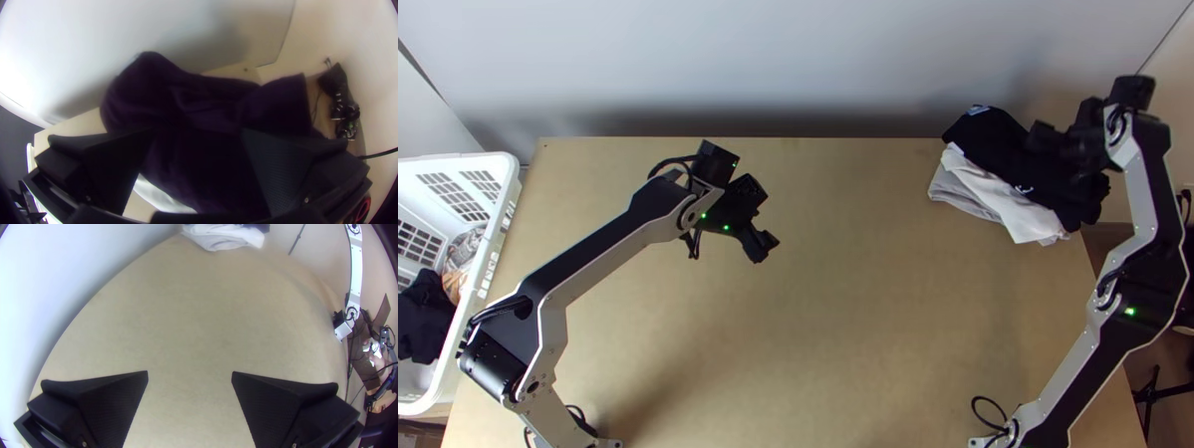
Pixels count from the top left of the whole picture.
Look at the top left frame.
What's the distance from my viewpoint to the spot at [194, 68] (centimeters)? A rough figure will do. 59
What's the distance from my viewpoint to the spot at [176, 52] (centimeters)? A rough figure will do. 48
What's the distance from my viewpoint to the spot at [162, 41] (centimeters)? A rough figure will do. 42
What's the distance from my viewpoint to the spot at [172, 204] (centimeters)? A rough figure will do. 14
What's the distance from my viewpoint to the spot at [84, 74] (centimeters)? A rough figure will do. 44
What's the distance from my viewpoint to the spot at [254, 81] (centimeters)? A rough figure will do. 25
